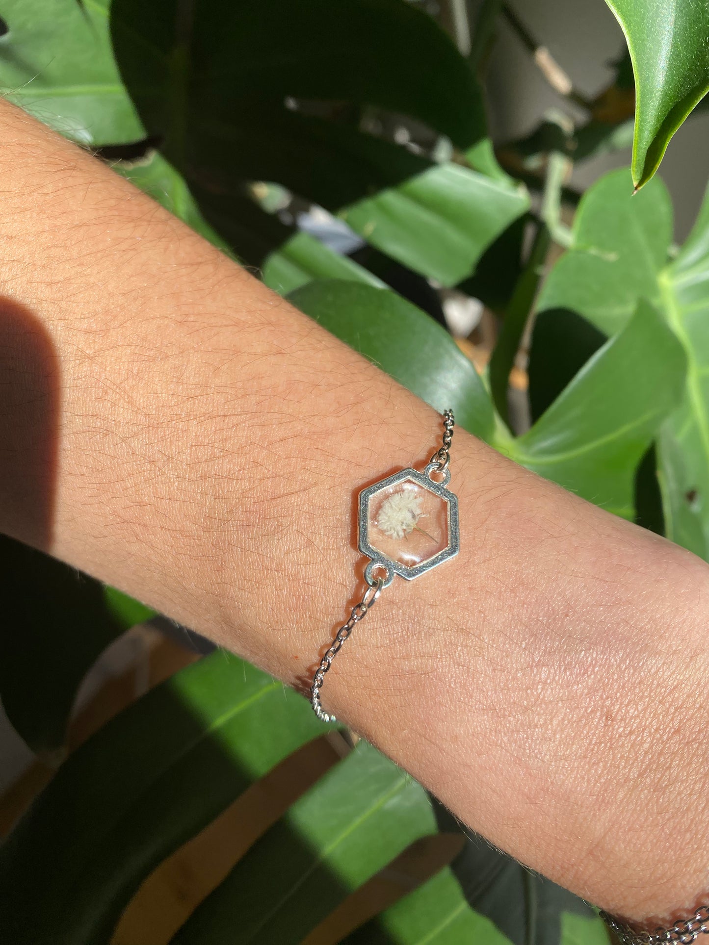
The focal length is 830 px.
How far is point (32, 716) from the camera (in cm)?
16.5
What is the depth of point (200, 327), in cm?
13.7
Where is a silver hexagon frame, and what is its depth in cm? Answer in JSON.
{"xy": [388, 560], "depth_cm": 13.3}
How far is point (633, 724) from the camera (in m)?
0.13
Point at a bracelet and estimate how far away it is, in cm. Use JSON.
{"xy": [401, 538], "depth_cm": 13.4}
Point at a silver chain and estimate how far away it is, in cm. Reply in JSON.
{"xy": [375, 586], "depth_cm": 13.3}
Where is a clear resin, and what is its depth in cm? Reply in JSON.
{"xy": [407, 523], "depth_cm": 13.3}
